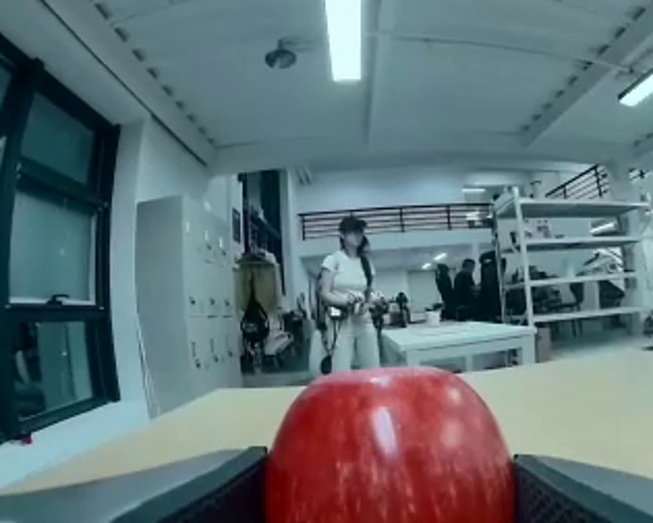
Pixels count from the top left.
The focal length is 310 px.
Depth to pixel 523,409, please.
1: 65 centimetres
2: 33 centimetres
3: 46 centimetres
=> 2
Could you estimate how far pixel 154,277 is from the camera?
1: 218 centimetres
2: 313 centimetres
=> 1
Pixel 419,262 farther than pixel 363,455 by?
1: 1567 centimetres
2: 290 centimetres
3: 509 centimetres
4: 893 centimetres
=> 3
what depth is pixel 618,71 at
1: 178 centimetres
2: 299 centimetres
3: 836 centimetres
4: 500 centimetres
=> 1
Pixel 419,223 — depth?
1: 661 centimetres
2: 465 centimetres
3: 938 centimetres
=> 2
